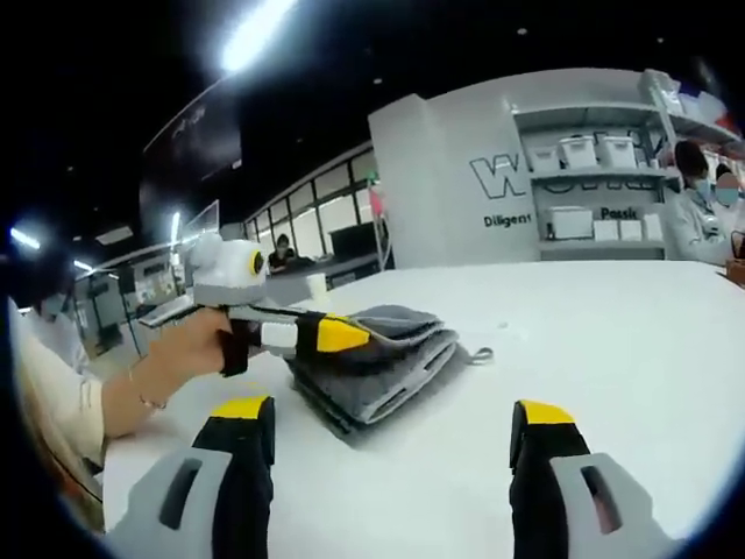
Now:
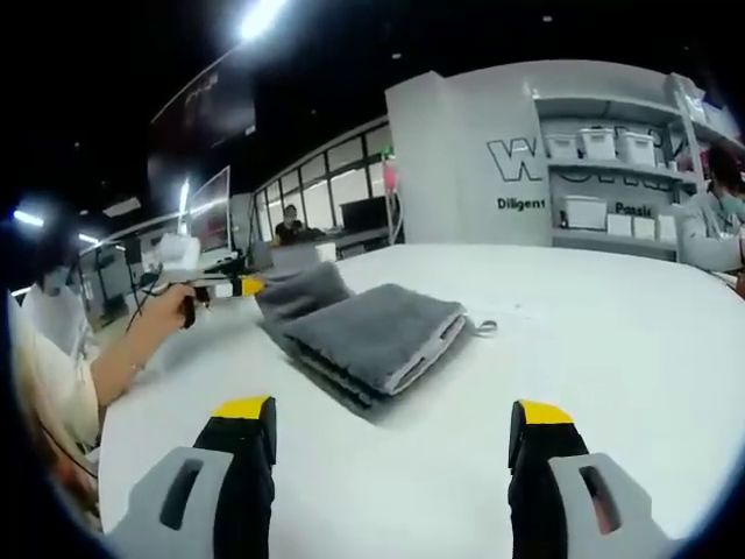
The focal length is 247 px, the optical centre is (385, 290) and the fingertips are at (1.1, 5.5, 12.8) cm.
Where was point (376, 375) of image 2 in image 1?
[354, 404]
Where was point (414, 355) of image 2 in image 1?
[395, 387]
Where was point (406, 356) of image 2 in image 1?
[385, 388]
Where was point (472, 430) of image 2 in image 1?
[460, 452]
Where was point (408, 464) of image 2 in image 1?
[399, 484]
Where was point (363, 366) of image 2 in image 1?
[343, 394]
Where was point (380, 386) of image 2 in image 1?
[356, 414]
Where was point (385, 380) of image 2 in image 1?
[361, 410]
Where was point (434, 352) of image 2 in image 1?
[418, 381]
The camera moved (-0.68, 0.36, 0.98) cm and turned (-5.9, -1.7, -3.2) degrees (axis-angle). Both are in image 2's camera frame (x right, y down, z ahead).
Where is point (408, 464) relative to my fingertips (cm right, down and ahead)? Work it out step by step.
Same point in image 1: (399, 484)
Lens distortion: too large to triangulate
Depth ≈ 14.1 cm
Right of the camera ≈ 1.6 cm
Down from the camera ≈ 12.2 cm
Offset = (right, down, depth) - fingertips = (1.6, 12.2, 14.1) - (1.1, 5.5, 12.8) = (0.5, 6.7, 1.3) cm
Would closing now pinch that exact spot? no
